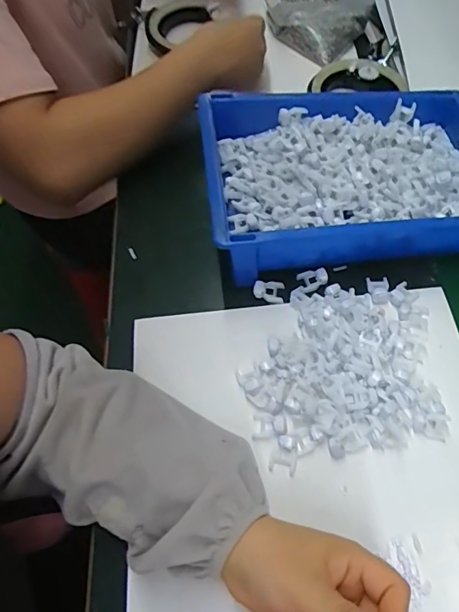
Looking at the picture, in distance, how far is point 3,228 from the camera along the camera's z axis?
1.660m

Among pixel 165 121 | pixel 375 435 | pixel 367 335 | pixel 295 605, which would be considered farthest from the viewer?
pixel 165 121

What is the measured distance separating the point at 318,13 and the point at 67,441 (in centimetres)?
62.0

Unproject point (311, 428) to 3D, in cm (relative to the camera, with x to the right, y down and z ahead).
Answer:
(7.2, 10.6, 36.4)

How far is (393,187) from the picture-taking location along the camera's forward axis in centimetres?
45.3

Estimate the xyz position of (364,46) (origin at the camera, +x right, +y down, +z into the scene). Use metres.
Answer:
(0.203, -0.367, 0.663)

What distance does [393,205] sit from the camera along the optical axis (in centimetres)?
45.3

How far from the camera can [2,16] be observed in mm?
504

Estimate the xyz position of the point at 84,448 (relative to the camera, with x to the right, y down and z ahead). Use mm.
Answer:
(-92, 98, 313)

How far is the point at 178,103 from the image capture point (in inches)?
22.23

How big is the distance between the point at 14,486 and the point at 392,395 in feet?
0.983

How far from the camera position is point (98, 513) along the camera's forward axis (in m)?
0.314

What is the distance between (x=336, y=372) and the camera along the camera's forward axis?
0.374 meters

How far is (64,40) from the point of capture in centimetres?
67.3

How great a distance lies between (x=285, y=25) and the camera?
657 mm

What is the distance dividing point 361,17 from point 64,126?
43.2 cm

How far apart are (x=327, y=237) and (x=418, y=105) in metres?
0.231

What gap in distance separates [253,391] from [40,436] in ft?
0.526

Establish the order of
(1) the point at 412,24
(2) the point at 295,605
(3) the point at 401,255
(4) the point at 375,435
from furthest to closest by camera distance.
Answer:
1. (1) the point at 412,24
2. (3) the point at 401,255
3. (4) the point at 375,435
4. (2) the point at 295,605

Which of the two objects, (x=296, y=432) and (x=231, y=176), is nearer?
(x=296, y=432)

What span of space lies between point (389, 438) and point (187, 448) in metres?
0.165

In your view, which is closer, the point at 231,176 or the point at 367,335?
the point at 367,335

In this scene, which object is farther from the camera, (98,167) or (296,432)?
(98,167)
